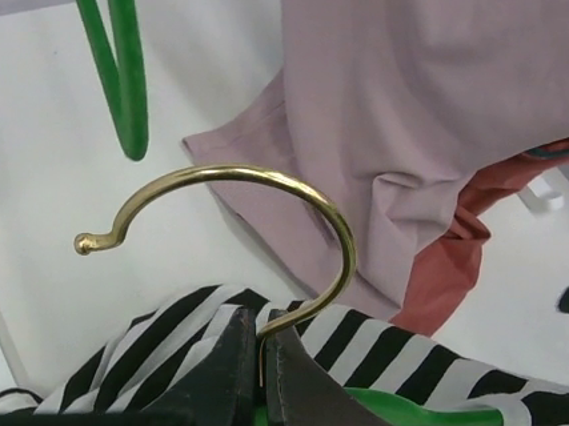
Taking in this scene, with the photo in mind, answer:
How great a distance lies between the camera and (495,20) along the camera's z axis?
407 millimetres

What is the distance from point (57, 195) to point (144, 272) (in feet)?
0.39

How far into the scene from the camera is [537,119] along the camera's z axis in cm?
41.8

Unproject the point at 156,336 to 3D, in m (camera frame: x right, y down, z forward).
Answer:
(-0.107, 0.103, 0.423)

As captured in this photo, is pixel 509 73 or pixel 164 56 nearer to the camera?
pixel 509 73

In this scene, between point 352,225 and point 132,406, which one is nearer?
point 132,406

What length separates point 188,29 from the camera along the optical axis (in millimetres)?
674

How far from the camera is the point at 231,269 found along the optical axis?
0.51m

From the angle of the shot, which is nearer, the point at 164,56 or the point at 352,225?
the point at 352,225

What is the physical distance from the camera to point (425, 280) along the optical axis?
0.55m

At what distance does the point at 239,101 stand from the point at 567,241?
43.4 cm

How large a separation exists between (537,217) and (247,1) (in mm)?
473

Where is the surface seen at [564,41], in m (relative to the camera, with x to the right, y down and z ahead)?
(0.198, -0.121, 0.388)

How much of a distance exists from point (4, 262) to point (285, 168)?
0.941ft

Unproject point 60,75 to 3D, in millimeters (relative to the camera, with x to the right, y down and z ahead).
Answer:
(-253, -155, 586)

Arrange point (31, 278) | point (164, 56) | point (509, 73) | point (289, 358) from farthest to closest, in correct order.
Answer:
point (164, 56) → point (31, 278) → point (509, 73) → point (289, 358)

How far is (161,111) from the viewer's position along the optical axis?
0.60 meters

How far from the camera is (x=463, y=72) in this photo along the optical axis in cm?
43.5

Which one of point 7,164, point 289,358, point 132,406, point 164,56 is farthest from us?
point 164,56

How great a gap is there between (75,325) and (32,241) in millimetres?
94

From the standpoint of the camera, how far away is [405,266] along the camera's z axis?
50.0cm

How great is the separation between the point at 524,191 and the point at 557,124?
26.5 cm

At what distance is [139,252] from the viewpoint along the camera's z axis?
0.50 meters
